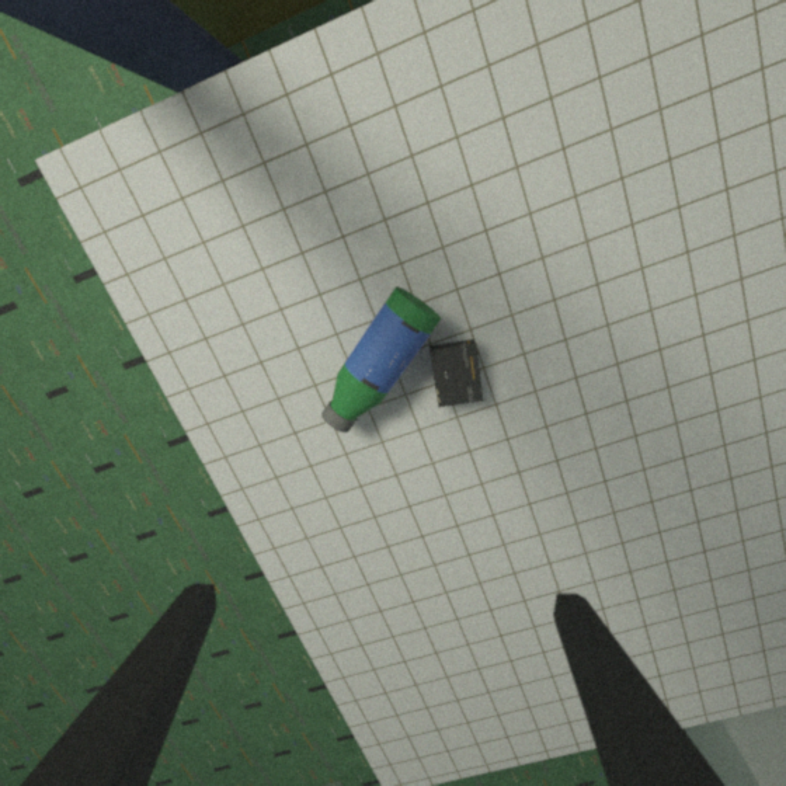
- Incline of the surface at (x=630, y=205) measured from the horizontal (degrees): 0 deg
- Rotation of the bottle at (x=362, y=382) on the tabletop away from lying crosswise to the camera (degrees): 56 deg
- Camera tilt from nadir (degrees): 20 deg
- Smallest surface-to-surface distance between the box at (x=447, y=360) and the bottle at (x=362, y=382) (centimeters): 0.9 cm
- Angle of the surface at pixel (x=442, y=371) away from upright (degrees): 90 deg
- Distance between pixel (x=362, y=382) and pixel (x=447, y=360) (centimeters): 7.7 cm
